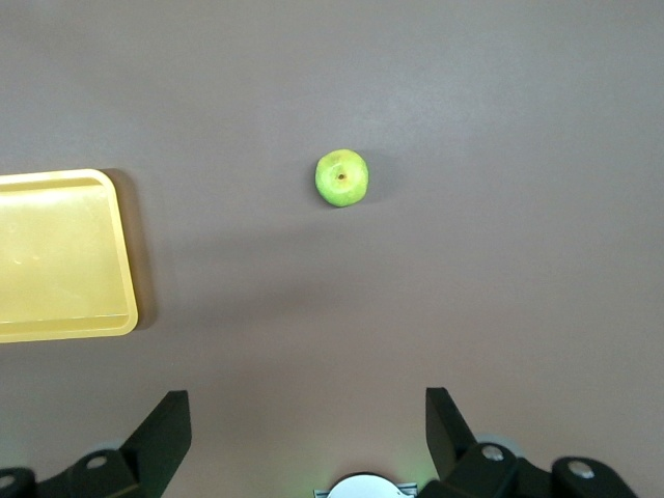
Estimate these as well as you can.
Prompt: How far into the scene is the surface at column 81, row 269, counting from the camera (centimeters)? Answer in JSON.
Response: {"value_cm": 64}

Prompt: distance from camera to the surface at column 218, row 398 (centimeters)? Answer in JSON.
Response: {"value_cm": 69}

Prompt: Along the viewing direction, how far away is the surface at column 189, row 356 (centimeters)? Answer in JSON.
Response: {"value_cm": 67}

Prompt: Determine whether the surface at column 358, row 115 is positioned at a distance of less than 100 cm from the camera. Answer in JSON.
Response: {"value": true}

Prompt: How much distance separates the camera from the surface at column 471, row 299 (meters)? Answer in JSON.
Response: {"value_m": 0.64}

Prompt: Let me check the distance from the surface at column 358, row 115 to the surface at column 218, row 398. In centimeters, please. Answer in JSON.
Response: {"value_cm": 52}

